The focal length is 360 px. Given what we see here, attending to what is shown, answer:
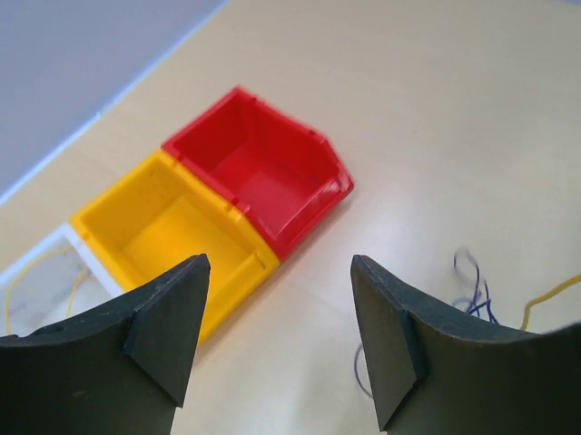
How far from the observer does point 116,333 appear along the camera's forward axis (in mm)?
74

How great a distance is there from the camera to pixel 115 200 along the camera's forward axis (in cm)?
39.0

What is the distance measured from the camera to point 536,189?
402mm

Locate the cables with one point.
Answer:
(477,280)

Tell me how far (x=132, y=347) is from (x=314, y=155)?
33.9 centimetres

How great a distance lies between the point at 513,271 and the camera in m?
0.361

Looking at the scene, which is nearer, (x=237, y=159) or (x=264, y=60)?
(x=237, y=159)

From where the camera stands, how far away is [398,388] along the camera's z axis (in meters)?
0.086

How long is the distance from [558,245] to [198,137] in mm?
414

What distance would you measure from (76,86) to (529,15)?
2.260ft

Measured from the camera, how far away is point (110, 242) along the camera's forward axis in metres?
0.396

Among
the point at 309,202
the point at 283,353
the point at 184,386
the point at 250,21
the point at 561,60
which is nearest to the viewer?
the point at 184,386

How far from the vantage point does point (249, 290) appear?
364 mm

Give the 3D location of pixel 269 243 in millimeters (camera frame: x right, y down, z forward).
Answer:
(-24, 21, 362)

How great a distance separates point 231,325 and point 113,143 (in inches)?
13.33

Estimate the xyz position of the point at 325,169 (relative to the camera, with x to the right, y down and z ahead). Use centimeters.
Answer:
(3.6, -5.9, 40.1)

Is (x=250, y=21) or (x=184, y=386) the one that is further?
(x=250, y=21)

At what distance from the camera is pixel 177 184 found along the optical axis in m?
0.423
